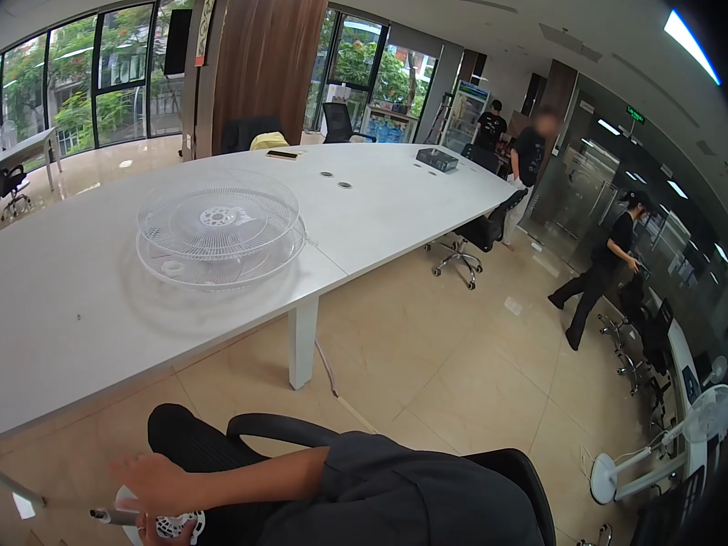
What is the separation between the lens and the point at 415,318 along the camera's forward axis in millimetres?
1875

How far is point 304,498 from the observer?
28.9cm

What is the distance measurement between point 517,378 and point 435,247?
1398mm

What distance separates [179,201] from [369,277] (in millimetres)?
1441

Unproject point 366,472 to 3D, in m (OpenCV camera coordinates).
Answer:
(0.010, 0.222, 0.255)

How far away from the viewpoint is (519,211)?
300.8 centimetres

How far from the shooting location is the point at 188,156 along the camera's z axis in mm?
2264

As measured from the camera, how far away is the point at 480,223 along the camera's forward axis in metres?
1.905

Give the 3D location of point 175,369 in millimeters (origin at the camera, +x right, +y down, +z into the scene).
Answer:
(-919, 484, 1092)

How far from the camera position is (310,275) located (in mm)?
703

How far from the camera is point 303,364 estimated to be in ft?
3.747

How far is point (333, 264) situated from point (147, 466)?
25.51 inches

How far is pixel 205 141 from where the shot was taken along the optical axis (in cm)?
194.7

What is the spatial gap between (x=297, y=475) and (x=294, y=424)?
0.323 meters

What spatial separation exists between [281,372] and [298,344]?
0.333m

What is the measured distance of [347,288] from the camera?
70.57 inches

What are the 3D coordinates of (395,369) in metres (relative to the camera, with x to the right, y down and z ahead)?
(0.181, 0.533, 1.488)
